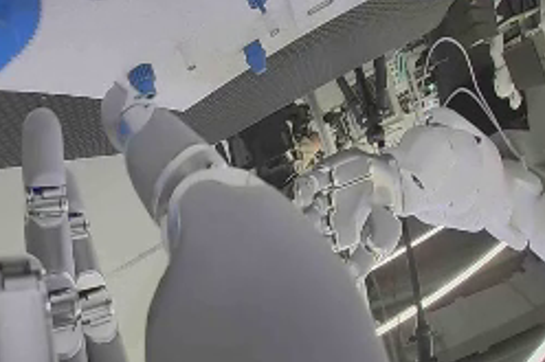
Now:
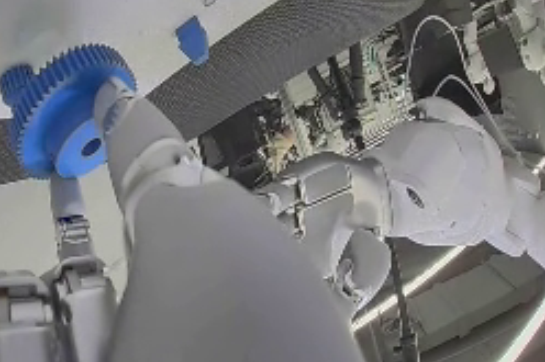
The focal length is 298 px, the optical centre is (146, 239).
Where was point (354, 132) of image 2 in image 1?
[378, 137]
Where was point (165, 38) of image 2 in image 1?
[235, 53]
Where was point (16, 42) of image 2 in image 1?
[150, 49]
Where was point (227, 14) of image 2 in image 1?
[283, 40]
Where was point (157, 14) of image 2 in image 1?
[235, 38]
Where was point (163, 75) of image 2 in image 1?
[225, 79]
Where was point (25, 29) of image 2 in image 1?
[159, 41]
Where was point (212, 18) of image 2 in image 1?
[268, 41]
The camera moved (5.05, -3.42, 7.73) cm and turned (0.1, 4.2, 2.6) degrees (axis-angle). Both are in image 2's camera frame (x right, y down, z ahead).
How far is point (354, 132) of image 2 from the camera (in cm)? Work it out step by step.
Match in image 1: (378, 137)
Lens distortion: too large to triangulate
Depth ~ 60.8 cm
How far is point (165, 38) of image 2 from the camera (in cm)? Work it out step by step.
Match in image 1: (235, 53)
Lens distortion: too large to triangulate
Depth ~ 21.0 cm
